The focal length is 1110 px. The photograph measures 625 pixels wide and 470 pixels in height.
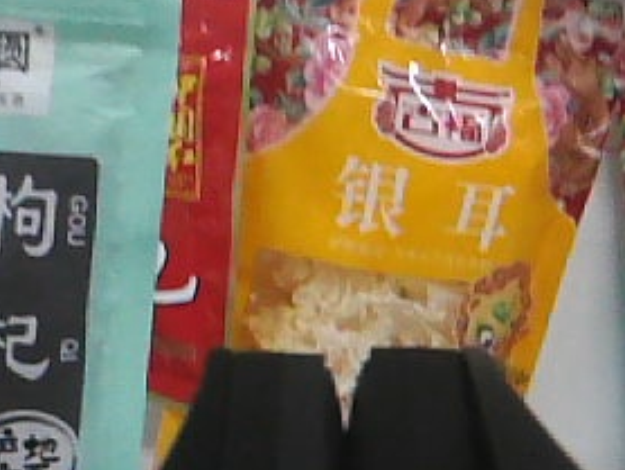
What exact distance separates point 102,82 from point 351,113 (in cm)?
21.0

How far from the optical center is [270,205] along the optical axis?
50.4 centimetres

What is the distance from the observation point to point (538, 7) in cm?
52.9

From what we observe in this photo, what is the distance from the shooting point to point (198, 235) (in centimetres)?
50.8

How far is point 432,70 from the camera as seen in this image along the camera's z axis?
510 millimetres

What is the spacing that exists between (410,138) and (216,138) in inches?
3.47

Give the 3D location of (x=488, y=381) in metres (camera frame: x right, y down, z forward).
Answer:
(0.017, 0.014, 0.105)

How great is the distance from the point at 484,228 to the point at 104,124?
260mm

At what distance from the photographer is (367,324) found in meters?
0.526

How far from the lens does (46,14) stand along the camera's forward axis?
0.297 m

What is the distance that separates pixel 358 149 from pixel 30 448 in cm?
22.8

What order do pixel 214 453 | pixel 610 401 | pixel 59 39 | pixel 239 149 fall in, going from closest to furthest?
pixel 214 453
pixel 59 39
pixel 239 149
pixel 610 401

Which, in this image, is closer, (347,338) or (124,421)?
(124,421)

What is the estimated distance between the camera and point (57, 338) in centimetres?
31.4

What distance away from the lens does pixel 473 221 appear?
0.519m

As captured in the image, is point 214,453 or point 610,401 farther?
point 610,401

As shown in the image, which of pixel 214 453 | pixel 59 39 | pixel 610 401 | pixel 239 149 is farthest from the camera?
pixel 610 401

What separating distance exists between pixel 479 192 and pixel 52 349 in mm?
257

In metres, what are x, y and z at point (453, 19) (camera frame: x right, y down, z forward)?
(0.066, -0.102, 0.516)

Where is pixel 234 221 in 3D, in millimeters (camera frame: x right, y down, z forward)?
(-35, -6, 500)

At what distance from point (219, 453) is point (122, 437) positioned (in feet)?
0.781

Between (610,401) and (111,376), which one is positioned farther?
(610,401)

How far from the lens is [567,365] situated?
600 millimetres
